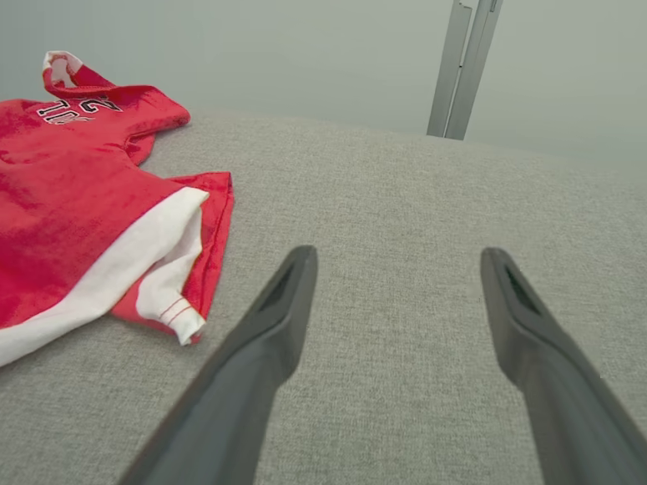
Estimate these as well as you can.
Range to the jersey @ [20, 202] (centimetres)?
21.6 cm
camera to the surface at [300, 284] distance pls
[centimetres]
9.3 cm
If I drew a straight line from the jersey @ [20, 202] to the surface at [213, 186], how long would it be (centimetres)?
11.0 cm
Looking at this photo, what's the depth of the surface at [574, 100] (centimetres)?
66.0 cm
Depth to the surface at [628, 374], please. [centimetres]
19.4 cm
